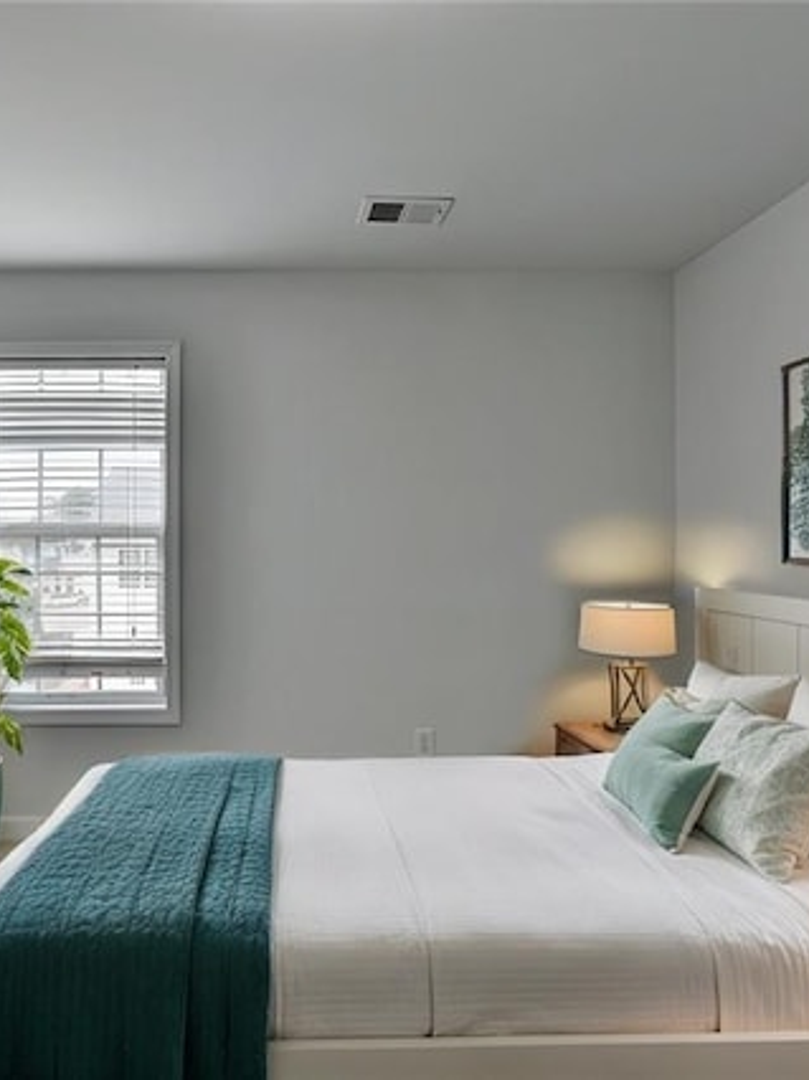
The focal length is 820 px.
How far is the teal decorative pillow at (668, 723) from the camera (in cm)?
250.4
